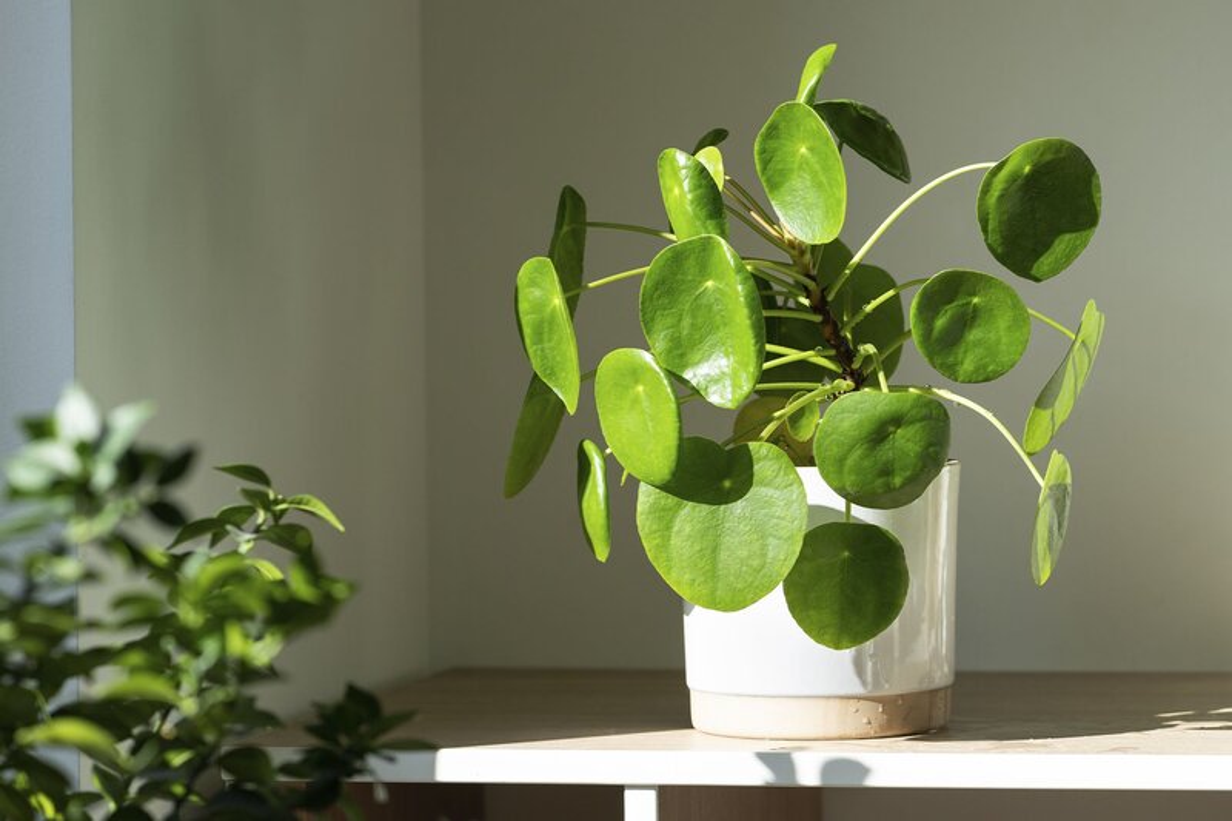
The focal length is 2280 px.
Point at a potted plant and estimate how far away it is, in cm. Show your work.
Location: (807, 415)
Opposite edges: (764, 735), (832, 45)
Apparent size = sqrt((832 - 764)^2 + (735 - 45)^2) = 693 px
True size: about 32.0 cm
Distance = focal length * true size / apparent size = 2280 * 32.0 / 693 = 105.3 cm
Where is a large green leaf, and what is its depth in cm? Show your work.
Location: (724, 522)
Opposite edges: (672, 587), (783, 453)
Apparent size = sqrt((783 - 672)^2 + (587 - 453)^2) = 174 px
True size: about 7.9 cm
Distance = focal length * true size / apparent size = 2280 * 7.9 / 174 = 103.5 cm
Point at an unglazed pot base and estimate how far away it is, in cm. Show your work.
Location: (820, 715)
Opposite edges: (693, 715), (949, 712)
Apparent size = sqrt((949 - 693)^2 + (715 - 712)^2) = 256 px
True size: about 12.5 cm
Distance = focal length * true size / apparent size = 2280 * 12.5 / 256 = 111.3 cm
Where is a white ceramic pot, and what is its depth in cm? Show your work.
Location: (820, 678)
Opposite edges: (696, 727), (952, 570)
Apparent size = sqrt((952 - 696)^2 + (727 - 570)^2) = 300 px
True size: about 14.6 cm
Distance = focal length * true size / apparent size = 2280 * 14.6 / 300 = 111.0 cm
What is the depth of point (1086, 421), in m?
1.472
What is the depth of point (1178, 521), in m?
1.458
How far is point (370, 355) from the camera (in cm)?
143.3
